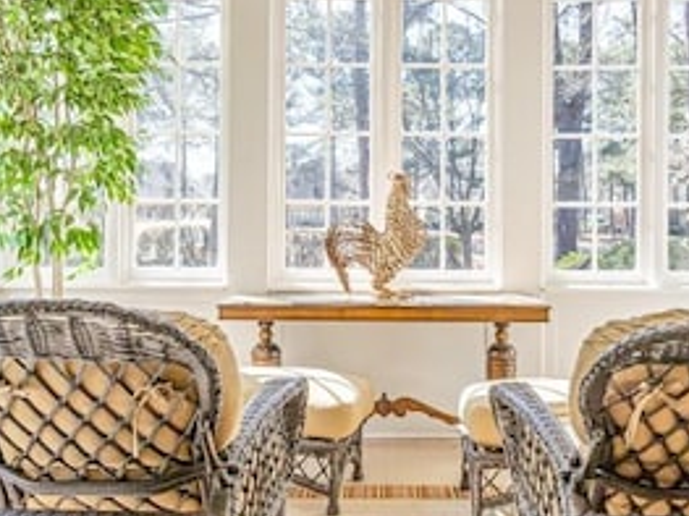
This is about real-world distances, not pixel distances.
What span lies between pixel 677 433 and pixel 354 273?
10.3ft

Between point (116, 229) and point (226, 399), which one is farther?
point (116, 229)

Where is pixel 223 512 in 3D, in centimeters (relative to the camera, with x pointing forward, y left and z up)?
(226, 27, -57)

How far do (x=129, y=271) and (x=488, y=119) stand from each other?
2.02 metres

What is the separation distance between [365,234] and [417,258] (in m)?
0.67

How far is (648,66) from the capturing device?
17.0 ft

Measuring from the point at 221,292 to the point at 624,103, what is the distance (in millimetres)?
2297

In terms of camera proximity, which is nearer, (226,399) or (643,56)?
(226,399)

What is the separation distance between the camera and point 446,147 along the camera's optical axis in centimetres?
522

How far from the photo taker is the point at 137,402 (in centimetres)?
215

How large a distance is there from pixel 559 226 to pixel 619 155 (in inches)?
18.8

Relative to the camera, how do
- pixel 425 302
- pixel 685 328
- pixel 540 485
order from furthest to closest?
pixel 425 302, pixel 540 485, pixel 685 328

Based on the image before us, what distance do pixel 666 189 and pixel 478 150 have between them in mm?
989

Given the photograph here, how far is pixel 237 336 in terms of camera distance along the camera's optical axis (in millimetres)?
5230

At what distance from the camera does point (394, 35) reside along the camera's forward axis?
518 cm

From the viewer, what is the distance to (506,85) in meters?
5.14

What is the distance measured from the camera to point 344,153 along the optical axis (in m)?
5.23

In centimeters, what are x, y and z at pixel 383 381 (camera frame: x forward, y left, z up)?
(521, -20, -63)

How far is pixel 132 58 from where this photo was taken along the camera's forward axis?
4391mm

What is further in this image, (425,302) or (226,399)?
(425,302)

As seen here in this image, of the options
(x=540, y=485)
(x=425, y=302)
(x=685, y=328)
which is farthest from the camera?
(x=425, y=302)

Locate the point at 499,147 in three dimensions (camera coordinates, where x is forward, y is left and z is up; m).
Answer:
(5.17, -0.79, 0.56)

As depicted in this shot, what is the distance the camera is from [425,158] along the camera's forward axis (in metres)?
5.22
